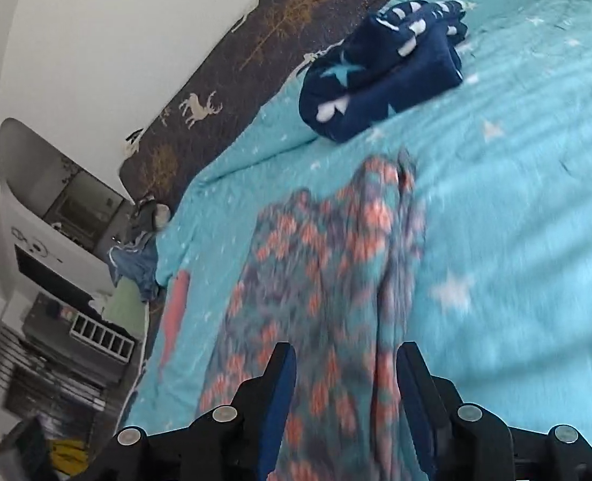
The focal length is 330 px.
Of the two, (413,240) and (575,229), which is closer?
(575,229)

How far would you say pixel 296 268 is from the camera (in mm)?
295

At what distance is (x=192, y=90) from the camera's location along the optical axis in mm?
1269

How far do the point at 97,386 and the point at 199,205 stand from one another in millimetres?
4133

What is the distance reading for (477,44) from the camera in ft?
1.125

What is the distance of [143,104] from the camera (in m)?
1.442

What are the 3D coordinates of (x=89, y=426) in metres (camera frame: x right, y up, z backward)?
(-2.963, -2.401, -3.358)

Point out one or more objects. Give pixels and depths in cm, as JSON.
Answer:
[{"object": "folded navy star-patterned garment", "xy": [388, 67], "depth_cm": 31.8}]

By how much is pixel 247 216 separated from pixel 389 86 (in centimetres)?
32.9

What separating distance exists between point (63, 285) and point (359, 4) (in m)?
3.928

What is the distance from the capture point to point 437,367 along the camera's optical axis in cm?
14.7

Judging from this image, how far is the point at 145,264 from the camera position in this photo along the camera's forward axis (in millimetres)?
1381

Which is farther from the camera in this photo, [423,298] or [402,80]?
[402,80]

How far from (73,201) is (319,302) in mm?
4210

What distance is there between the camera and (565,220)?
0.134m

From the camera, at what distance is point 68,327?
3471 mm

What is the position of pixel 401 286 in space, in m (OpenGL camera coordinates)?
(0.059, -0.026, -0.177)

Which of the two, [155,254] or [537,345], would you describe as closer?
[537,345]
